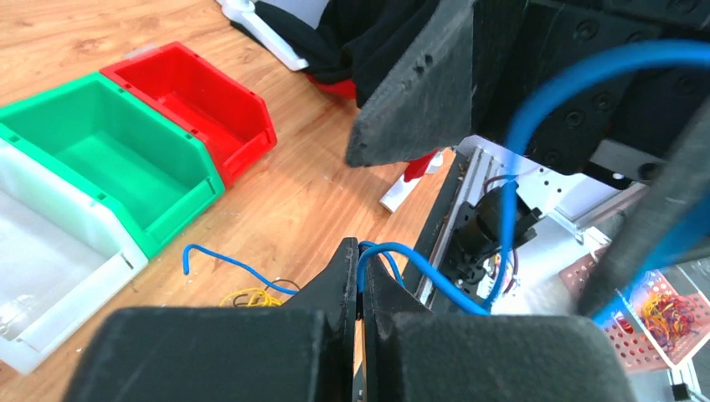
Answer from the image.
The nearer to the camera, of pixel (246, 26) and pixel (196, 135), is pixel (196, 135).
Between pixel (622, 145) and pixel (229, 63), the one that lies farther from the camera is pixel (229, 63).
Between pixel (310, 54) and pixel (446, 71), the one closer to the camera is pixel (446, 71).
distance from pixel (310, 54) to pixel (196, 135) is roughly 347 millimetres
